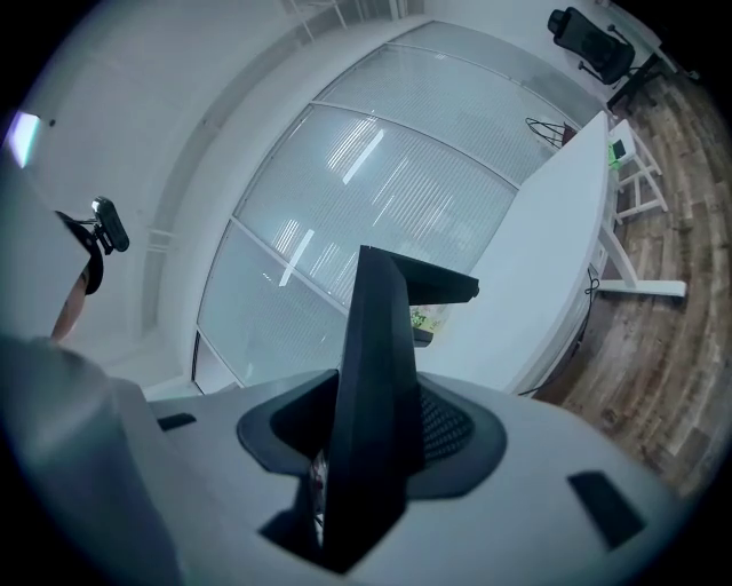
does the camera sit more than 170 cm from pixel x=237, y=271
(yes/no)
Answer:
no
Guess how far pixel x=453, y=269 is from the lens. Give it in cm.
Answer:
79.0
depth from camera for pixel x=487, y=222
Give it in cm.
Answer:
73.8
